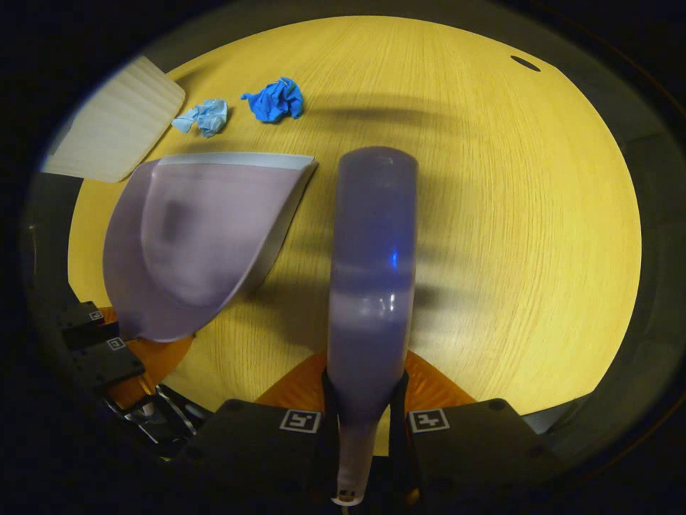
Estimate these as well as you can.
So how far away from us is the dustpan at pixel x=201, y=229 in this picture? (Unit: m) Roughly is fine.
Roughly 0.16 m.
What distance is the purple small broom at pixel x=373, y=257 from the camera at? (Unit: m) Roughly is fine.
It's roughly 0.09 m from the lens.
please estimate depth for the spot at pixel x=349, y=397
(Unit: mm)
Close to 89 mm.
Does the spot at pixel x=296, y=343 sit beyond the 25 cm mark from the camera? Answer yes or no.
No
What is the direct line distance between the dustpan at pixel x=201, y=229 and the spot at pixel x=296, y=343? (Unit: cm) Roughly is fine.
Somewhere around 13 cm.
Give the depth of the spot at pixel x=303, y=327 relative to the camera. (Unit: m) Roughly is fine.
The spot at pixel x=303, y=327 sits about 0.15 m away.
